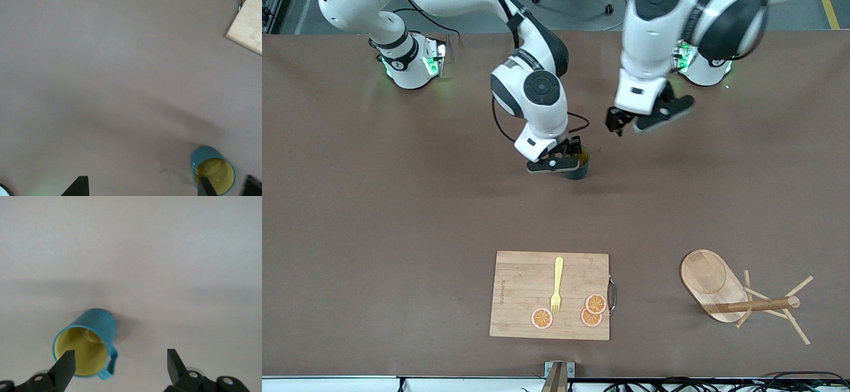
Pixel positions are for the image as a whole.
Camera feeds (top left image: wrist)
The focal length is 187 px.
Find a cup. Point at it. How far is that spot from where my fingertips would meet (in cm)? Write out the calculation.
Where the fingertips would meet: pixel (143, 187), depth ≈ 16.4 cm
Cup: pixel (214, 168), depth ≈ 43.9 cm
Ahead = object depth − fingertip depth = 43.9 − 16.4 = 27.5 cm
Right of the fingertips ≈ 15.1 cm
Down from the fingertips ≈ 6.1 cm
Straight-line distance = √(ahead² + right² + down²) = √(27.5² + 15.1² + 6.1²) = 32.0 cm
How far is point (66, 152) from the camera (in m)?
0.488
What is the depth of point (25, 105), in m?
0.487
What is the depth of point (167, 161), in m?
0.463
